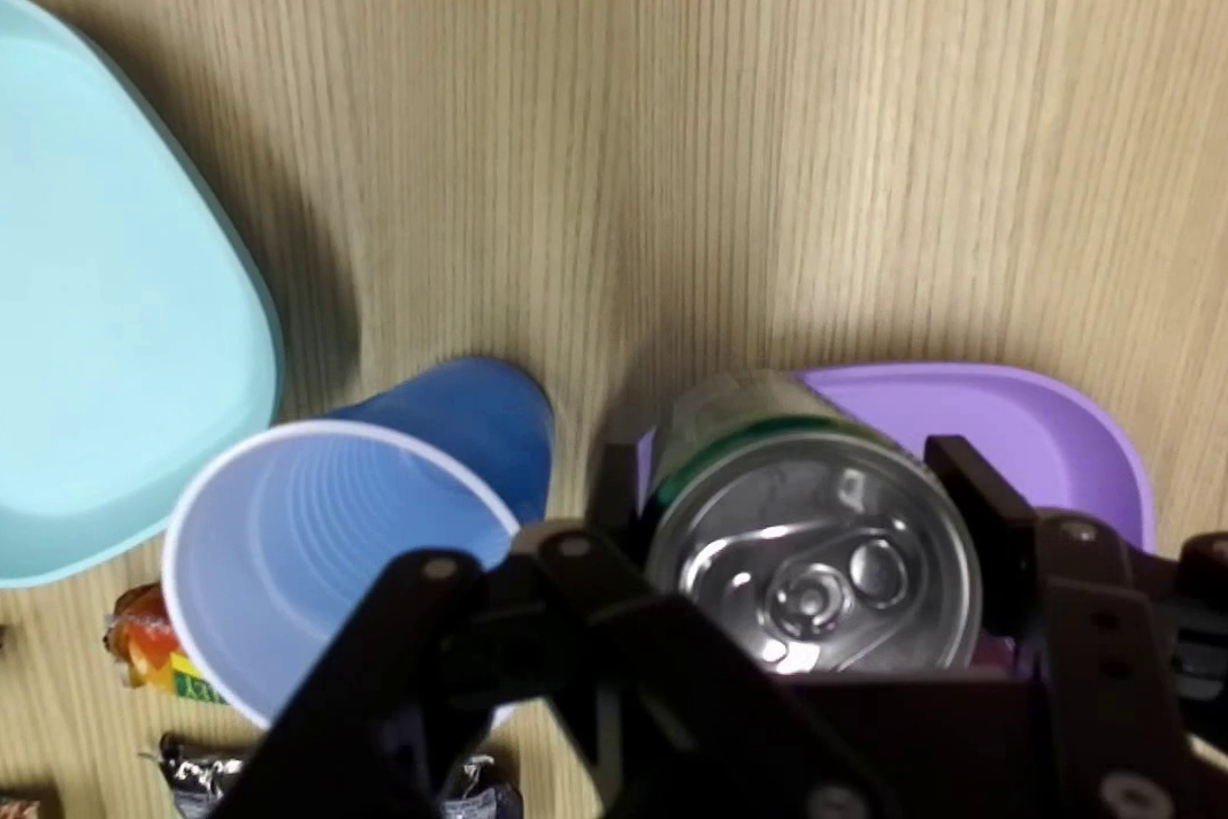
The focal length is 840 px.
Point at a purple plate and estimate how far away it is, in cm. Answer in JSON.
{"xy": [1000, 421], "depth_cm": 29.2}
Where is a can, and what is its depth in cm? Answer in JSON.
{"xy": [815, 555], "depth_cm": 14.4}
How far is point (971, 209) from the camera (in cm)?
27.4
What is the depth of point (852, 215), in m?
0.277
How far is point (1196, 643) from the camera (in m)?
0.115
